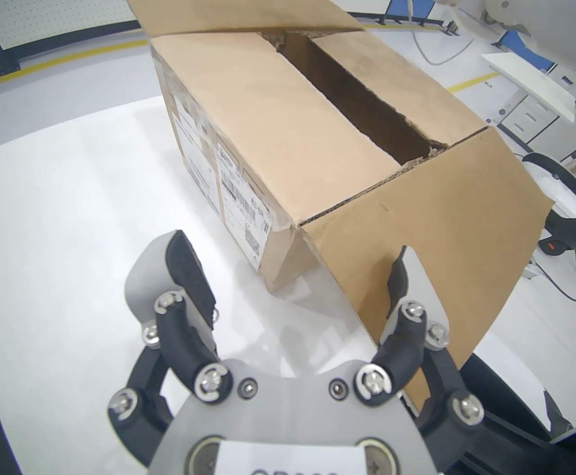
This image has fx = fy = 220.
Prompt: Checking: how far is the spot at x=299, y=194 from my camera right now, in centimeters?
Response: 13.5cm

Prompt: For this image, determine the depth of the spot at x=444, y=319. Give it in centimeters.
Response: 8.5cm

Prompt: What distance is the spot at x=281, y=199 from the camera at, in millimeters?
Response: 130mm

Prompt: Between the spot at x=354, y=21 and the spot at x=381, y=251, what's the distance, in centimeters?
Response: 39.0cm

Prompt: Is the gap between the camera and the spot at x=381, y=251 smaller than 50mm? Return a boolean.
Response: false

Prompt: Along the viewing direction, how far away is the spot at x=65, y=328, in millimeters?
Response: 202mm

